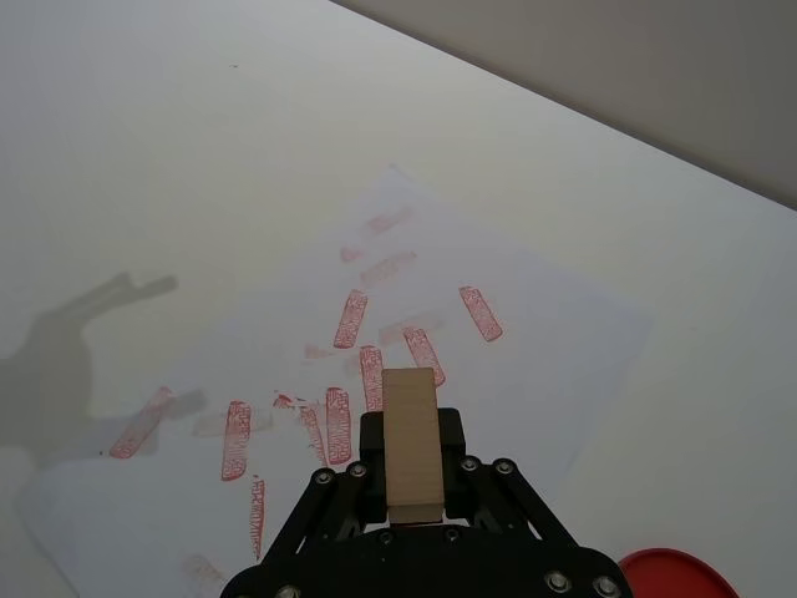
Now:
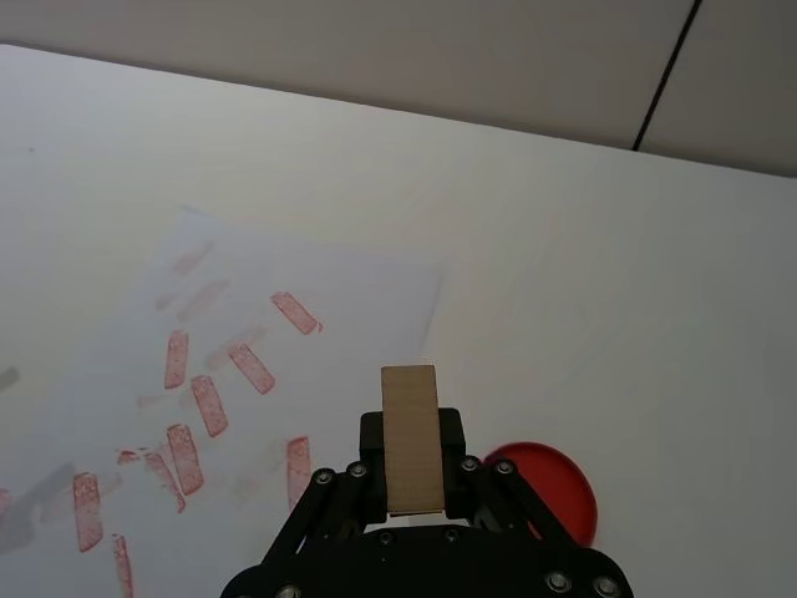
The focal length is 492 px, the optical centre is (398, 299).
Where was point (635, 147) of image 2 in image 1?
out of view
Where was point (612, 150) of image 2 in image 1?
out of view
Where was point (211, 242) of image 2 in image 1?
[410, 210]
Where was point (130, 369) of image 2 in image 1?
[303, 315]
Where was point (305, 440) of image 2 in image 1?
hidden
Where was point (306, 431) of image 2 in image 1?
hidden
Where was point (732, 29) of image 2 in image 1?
out of view
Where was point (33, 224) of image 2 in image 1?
[245, 142]
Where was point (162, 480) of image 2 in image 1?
[311, 439]
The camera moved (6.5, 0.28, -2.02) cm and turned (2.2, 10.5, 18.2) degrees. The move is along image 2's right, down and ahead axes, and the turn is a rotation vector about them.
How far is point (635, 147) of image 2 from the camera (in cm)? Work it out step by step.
In image 1: out of view, so can't triangulate
Depth ≈ 37.4 cm
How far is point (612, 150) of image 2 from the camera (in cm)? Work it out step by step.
In image 1: out of view, so can't triangulate
Depth ≈ 37.1 cm
